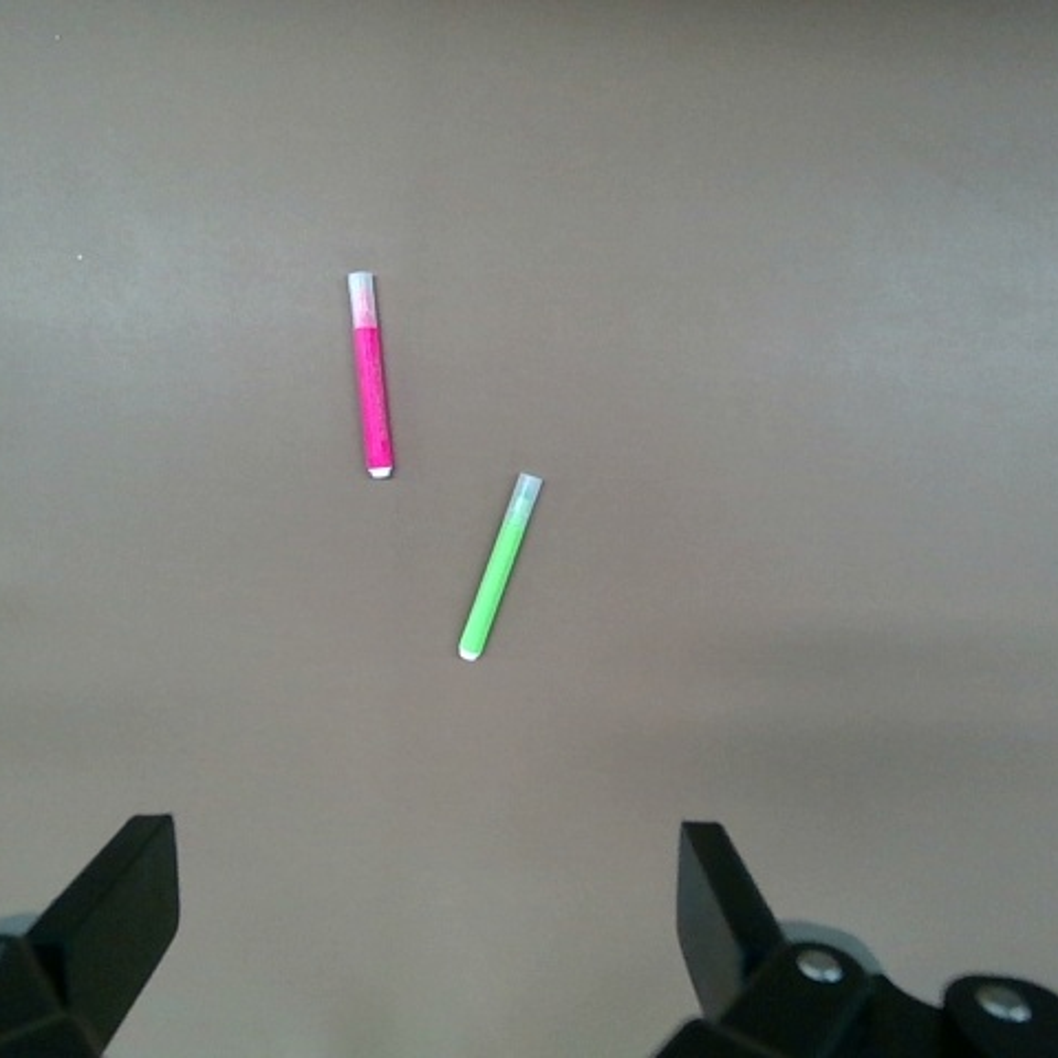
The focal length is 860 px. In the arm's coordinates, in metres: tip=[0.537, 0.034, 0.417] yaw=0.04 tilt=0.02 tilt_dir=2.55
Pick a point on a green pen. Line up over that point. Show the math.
Green pen: at (501, 569)
Where the gripper would land: (482, 556)
Error right in the image ≈ 0.013 m
Error up in the image ≈ -0.009 m
Image right, in the arm's axes = (cos(yaw), sin(yaw)) = (cos(0.04), sin(0.04)) = (0.999, 0.040)
Image up, in the arm's axes = (-sin(yaw), cos(yaw)) = (-0.040, 0.999)
Move = error right × image right + error up × image up = 0.013 × (0.999, 0.040) + (-0.009) × (-0.040, 0.999) = (0.013, -0.008) m
Goal = tip + move = (0.537, 0.034) + (0.013, -0.008) = (0.550, 0.026) m
Length of the move = √(0.013² + (-0.008)²) = 0.015 m
Lined up before the move (within 0.02 m)? 0.015 < 0.02, so yes
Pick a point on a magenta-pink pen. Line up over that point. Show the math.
Magenta-pink pen: at (369, 375)
Where the gripper would land: (482, 556)
Error right in the image ≈ -0.072 m
Error up in the image ≈ 0.121 m
Image right, in the arm's axes = (cos(yaw), sin(yaw)) = (cos(0.04), sin(0.04)) = (0.999, 0.040)
Image up, in the arm's axes = (-sin(yaw), cos(yaw)) = (-0.040, 0.999)
Move = error right × image right + error up × image up = -0.072 × (0.999, 0.040) + 0.121 × (-0.040, 0.999) = (-0.077, 0.118) m
Goal = tip + move = (0.537, 0.034) + (-0.077, 0.118) = (0.460, 0.152) m
Length of the move = √((-0.077)² + 0.118²) = 0.141 m
Lined up before the move (within 0.02 m)? 0.141 ≥ 0.02, so no
